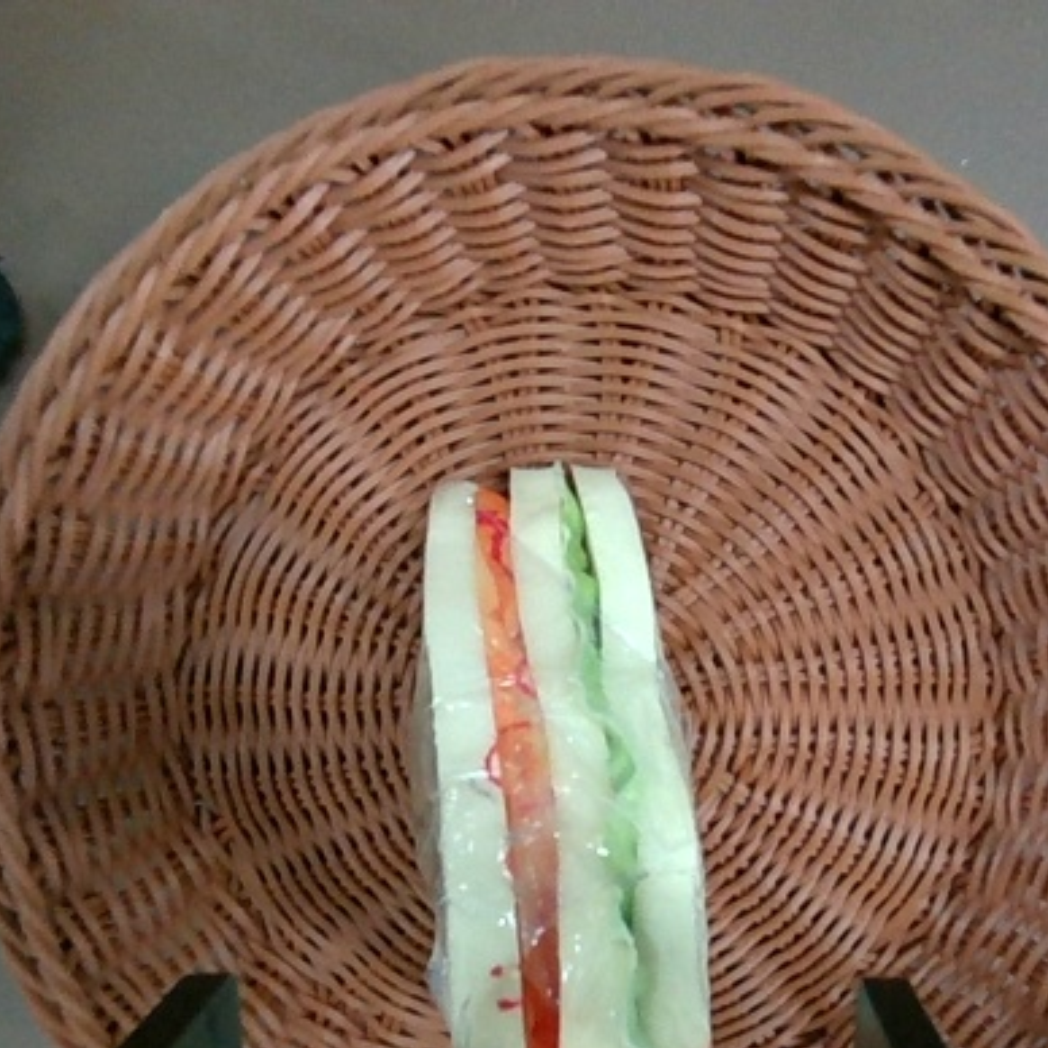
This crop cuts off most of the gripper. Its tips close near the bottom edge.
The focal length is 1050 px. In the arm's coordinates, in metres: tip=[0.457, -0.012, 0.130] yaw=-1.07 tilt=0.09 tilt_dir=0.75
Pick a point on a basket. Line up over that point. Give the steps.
Basket: pixel (952, 592)
Where the gripper would land: (565, 955)
Error right in the image ~ 0.094 m
Error up in the image ~ 0.061 m
Image right, in the arm's axes = (cos(yaw), sin(yaw)) = (cos(-1.07), sin(-1.07)) = (0.480, -0.877)
Image up, in the arm's axes = (-sin(yaw), cos(yaw)) = (0.877, 0.480)
Move = error right * image right + error up * image up = 0.094 * (0.480, -0.877) + 0.061 * (0.877, 0.480) = (0.099, -0.053) m
Target = tip + move = (0.457, -0.012) + (0.099, -0.053) = (0.556, -0.065) m
Distance to move = sqrt(0.099**2 + (-0.053)**2) = 0.112 m
Lined up before the move (within 0.02 m)? 0.112 >= 0.02, so no
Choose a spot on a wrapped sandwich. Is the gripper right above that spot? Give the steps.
Wrapped sandwich: pixel (557, 841)
Where the gripper would land: (565, 955)
Error right in the image ~ -0.003 m
Error up in the image ~ 0.016 m
Image right, in the arm's axes = (cos(yaw), sin(yaw)) = (cos(-1.07), sin(-1.07)) = (0.480, -0.877)
Image up, in the arm's axes = (-sin(yaw), cos(yaw)) = (0.877, 0.480)
Move = error right * image right + error up * image up = -0.003 * (0.480, -0.877) + 0.016 * (0.877, 0.480) = (0.013, 0.010) m
Target = tip + move = (0.457, -0.012) + (0.013, 0.010) = (0.470, -0.002) m
Distance to move = sqrt(0.013**2 + 0.010**2) = 0.016 m
Lined up (within 0.02 m)? 0.016 < 0.02, so yes
